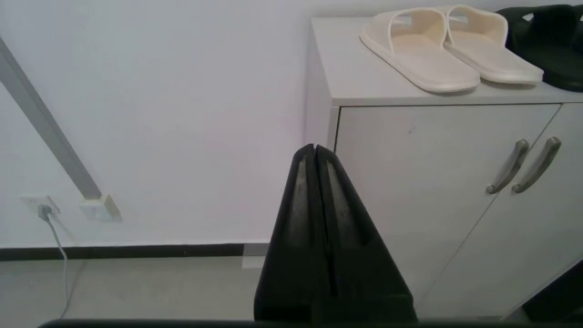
What distance separates the handles at (x=511, y=169) from the camera? 34.1 cm.
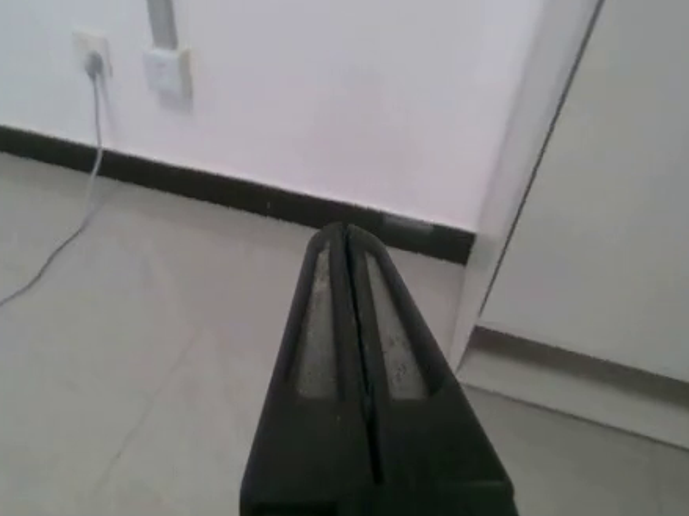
What distance separates the floor at (x=38, y=367) from the camera? 62.6 cm.
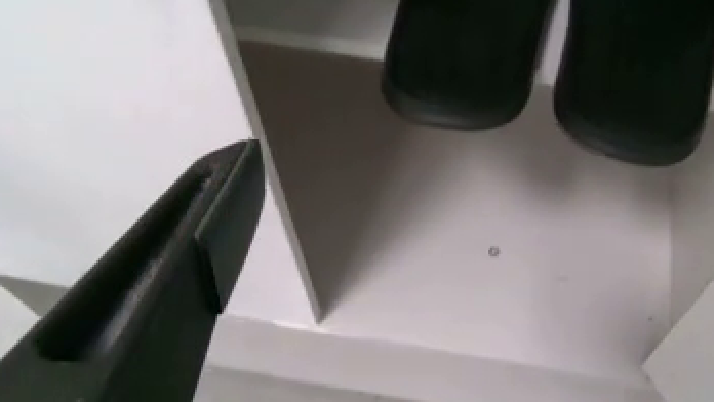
What distance separates point (x=520, y=60) from the camera? 28.0 cm.
